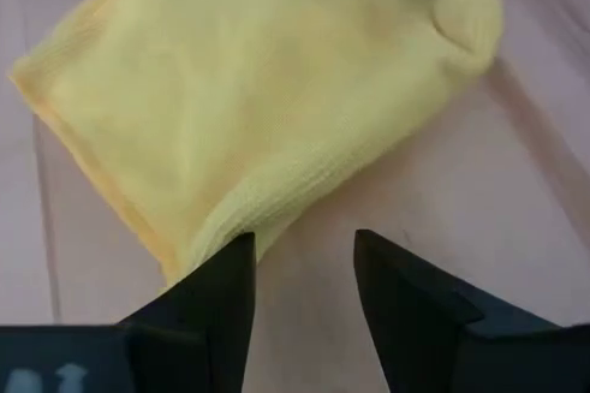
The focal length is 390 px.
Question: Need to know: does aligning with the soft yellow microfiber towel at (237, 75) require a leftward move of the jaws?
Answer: Yep.

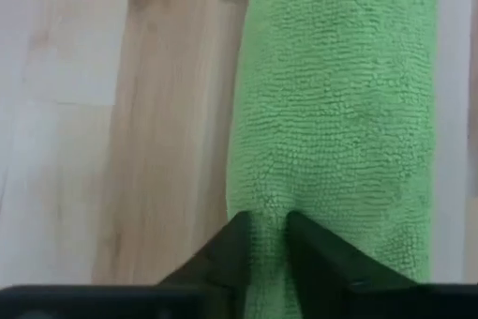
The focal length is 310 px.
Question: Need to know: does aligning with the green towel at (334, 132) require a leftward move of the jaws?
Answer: Nope.

